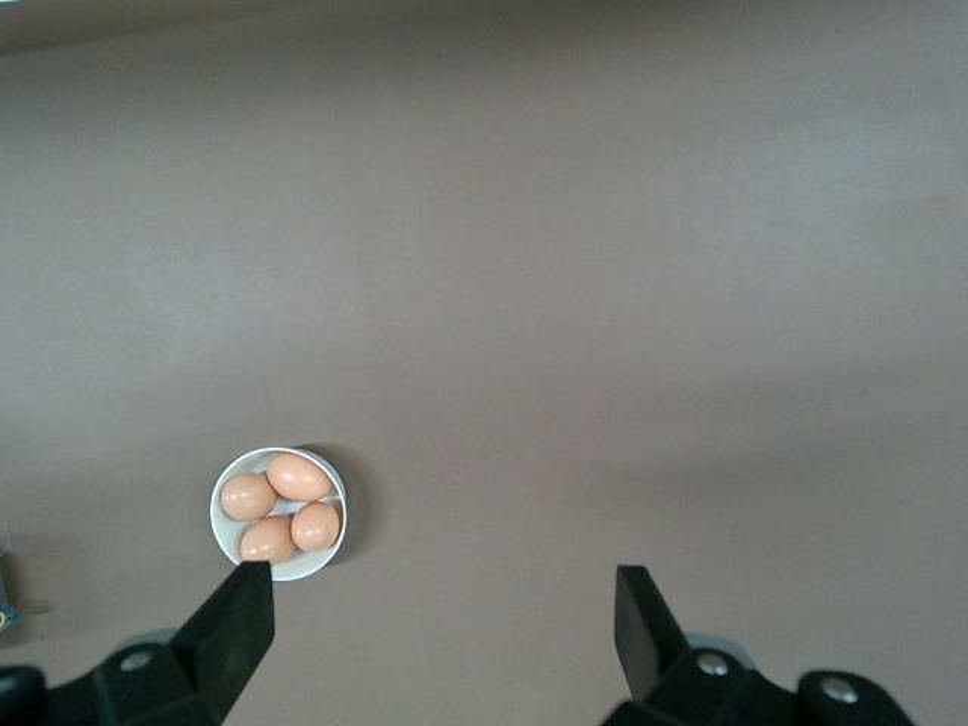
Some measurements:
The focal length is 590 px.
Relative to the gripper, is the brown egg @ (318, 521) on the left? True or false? True
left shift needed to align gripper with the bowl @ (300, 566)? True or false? True
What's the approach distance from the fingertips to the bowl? 0.341 m
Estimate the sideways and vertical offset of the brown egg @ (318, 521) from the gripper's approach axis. Left 0.133 m; down 0.114 m
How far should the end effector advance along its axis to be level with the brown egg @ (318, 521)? 0.331 m
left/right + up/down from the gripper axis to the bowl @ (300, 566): Left 0.153 m; down 0.160 m
